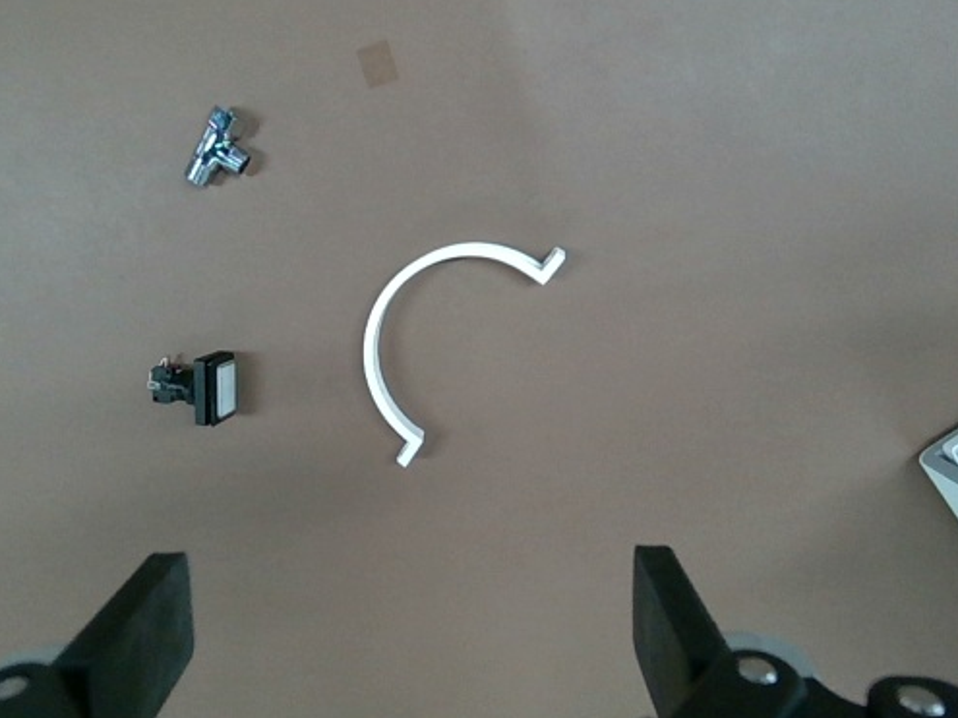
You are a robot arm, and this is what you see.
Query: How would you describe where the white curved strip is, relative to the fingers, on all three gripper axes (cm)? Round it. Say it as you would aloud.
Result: right by seven centimetres / up by four centimetres / forward by thirty-eight centimetres
